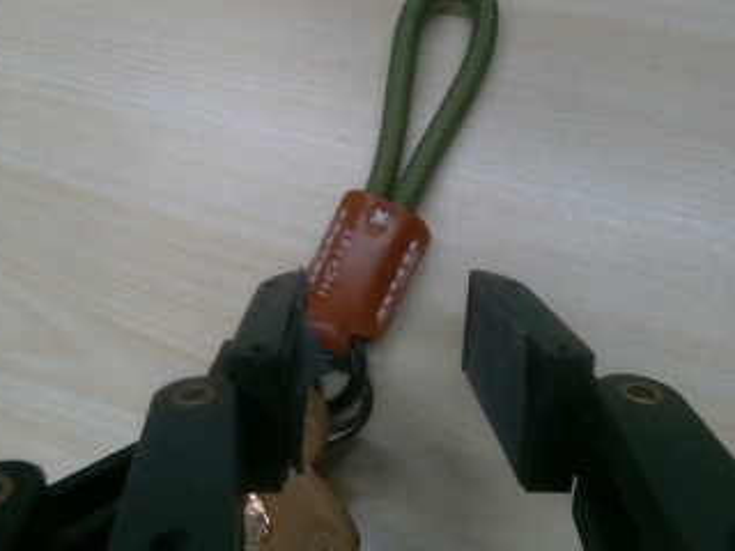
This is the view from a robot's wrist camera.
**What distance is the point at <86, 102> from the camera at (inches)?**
6.0 inches

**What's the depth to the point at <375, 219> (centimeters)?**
13.0 centimeters

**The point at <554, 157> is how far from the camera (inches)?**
5.3 inches

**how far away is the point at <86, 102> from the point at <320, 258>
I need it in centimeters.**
9.5 centimeters

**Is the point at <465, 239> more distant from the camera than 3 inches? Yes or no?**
yes

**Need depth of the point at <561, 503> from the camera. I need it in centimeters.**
12.7 centimeters

